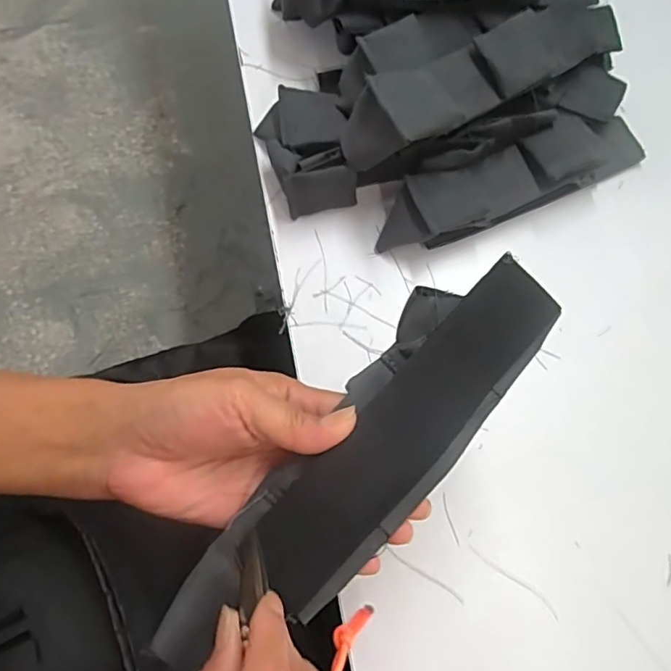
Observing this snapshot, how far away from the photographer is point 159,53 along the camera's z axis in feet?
4.78

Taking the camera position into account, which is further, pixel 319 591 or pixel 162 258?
pixel 162 258

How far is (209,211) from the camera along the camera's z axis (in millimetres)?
1283

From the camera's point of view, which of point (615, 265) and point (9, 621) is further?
point (615, 265)

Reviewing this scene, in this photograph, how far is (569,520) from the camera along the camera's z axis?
352 mm

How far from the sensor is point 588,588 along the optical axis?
34.3cm

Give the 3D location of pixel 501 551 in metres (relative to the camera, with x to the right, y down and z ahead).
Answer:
(0.104, 0.135, 0.347)

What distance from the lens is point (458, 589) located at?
342 mm

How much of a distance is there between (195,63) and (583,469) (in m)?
1.42

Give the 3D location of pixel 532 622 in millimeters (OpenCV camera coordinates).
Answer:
(120, 174, 338)

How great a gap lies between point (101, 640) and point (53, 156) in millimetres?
1377

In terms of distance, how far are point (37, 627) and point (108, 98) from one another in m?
1.48

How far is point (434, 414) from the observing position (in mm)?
240

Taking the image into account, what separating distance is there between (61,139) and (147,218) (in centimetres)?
34.7

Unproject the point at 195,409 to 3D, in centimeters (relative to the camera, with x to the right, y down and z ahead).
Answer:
(-5.8, 3.0, 23.0)

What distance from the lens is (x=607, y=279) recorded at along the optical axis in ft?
1.28

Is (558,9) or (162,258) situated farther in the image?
(162,258)

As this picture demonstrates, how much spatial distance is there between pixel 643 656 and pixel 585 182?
12.32 inches

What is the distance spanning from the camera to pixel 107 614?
0.31 meters

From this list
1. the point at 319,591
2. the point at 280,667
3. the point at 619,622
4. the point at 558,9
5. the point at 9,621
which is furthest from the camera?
the point at 558,9

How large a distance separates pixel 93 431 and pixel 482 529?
9.40 inches

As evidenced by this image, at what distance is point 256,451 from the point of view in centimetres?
26.1

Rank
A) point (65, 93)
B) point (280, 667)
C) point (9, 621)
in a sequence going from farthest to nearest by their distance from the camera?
1. point (65, 93)
2. point (9, 621)
3. point (280, 667)
